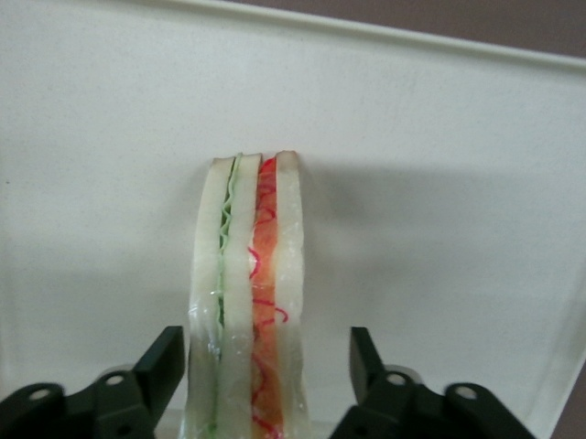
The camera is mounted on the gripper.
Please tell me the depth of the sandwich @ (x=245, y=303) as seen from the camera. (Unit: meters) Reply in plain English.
The sandwich @ (x=245, y=303) sits 0.14 meters from the camera.

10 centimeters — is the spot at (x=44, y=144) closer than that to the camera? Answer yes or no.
No

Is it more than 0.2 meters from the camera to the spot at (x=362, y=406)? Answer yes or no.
No

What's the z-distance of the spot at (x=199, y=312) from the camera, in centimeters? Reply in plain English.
Along the camera's viewing axis, the spot at (x=199, y=312) is 14 centimeters out.

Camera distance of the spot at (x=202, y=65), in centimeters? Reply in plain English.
In camera coordinates, the spot at (x=202, y=65) has a depth of 18 centimeters.

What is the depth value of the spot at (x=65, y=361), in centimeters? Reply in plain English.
The spot at (x=65, y=361) sits 23 centimeters from the camera.

